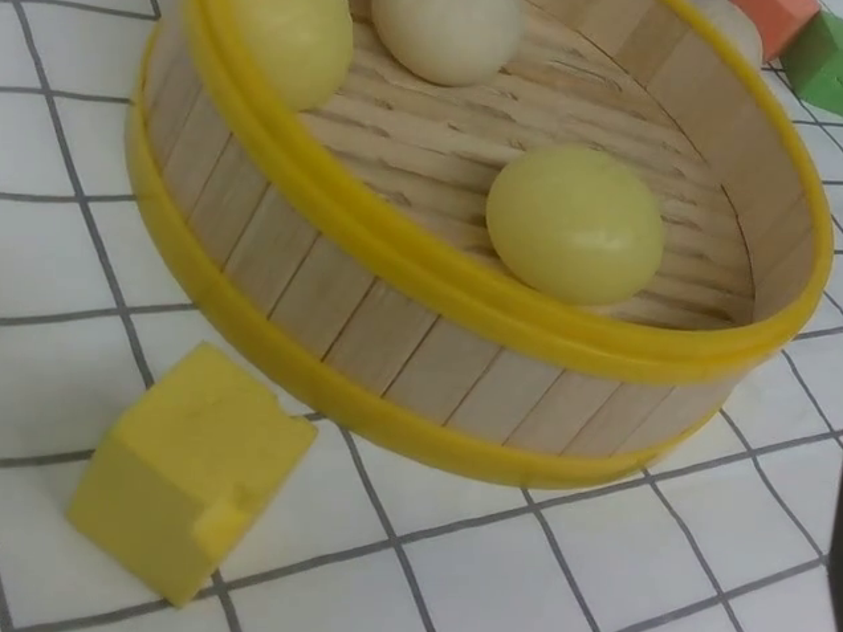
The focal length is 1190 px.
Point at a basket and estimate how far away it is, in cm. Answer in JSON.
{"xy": [312, 207], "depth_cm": 28.7}
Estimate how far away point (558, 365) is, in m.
0.299
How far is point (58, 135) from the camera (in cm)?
33.9
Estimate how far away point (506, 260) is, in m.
0.344
